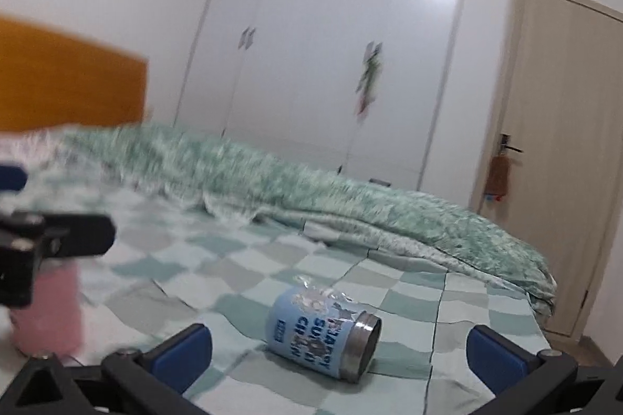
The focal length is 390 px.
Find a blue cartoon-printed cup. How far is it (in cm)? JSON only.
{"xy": [317, 329], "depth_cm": 38.9}
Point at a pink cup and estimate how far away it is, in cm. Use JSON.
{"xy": [49, 327], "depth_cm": 26.3}
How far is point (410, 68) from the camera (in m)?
2.07
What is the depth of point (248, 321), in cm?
47.9
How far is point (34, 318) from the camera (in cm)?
25.1
